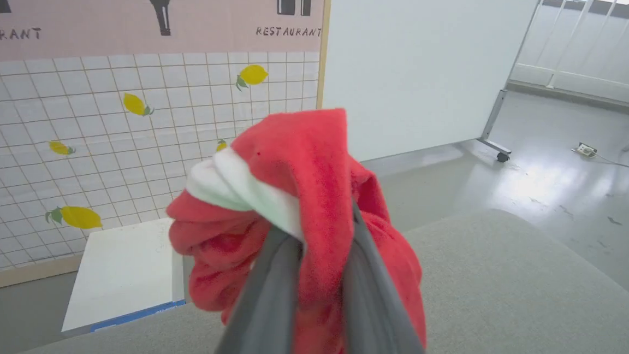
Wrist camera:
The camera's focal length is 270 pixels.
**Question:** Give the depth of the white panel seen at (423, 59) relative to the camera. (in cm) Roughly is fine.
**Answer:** about 108 centimeters

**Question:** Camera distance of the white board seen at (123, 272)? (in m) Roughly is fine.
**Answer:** about 0.64 meters

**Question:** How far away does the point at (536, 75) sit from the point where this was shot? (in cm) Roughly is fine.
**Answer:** about 264 centimeters

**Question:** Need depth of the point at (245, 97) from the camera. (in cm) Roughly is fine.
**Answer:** about 69 centimeters

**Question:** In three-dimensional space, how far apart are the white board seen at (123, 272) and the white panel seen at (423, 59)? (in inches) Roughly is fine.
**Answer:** about 49 inches

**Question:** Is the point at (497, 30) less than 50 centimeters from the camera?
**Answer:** no

